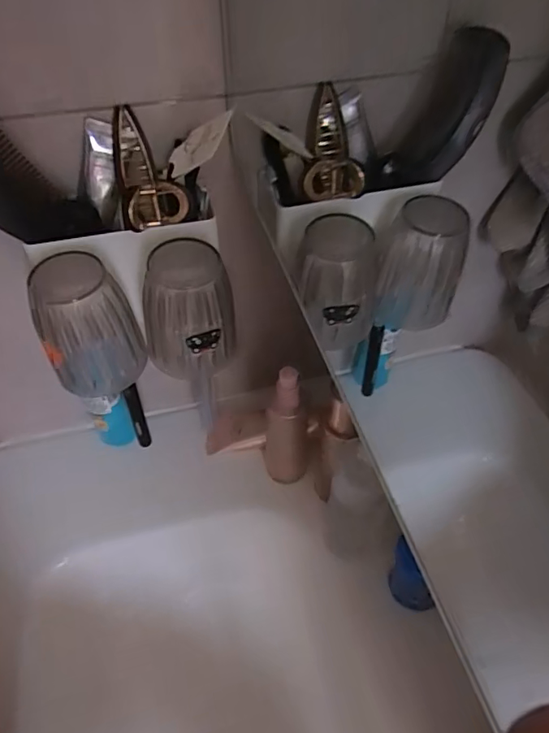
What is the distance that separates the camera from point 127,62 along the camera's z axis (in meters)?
0.346

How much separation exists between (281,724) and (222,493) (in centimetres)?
23.7

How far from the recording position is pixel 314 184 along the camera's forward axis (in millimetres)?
405

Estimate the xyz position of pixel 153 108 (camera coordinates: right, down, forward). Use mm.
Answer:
(-91, -194, 393)

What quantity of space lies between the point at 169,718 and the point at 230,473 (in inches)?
9.90

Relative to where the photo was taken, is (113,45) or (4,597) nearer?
(113,45)

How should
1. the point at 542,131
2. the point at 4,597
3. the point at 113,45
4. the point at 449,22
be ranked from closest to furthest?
1. the point at 113,45
2. the point at 449,22
3. the point at 542,131
4. the point at 4,597

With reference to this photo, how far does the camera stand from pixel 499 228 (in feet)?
1.814

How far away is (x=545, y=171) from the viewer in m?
0.453

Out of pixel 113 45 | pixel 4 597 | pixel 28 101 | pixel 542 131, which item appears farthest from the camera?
pixel 4 597

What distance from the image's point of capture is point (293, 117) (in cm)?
42.1

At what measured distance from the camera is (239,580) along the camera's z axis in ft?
1.880

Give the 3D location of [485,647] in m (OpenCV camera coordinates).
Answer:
(0.223, 0.297, 0.555)

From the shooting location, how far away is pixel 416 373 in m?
0.690

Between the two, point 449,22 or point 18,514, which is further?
point 18,514

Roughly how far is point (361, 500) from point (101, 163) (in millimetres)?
340

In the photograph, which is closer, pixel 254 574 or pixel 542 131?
pixel 542 131

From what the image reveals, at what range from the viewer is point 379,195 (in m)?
0.427

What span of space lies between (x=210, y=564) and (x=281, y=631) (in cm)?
10.4

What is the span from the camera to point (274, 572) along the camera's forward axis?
22.59 inches

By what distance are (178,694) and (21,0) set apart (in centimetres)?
60.1

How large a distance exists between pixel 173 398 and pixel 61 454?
147mm

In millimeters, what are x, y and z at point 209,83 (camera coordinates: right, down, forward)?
(-49, -212, 393)
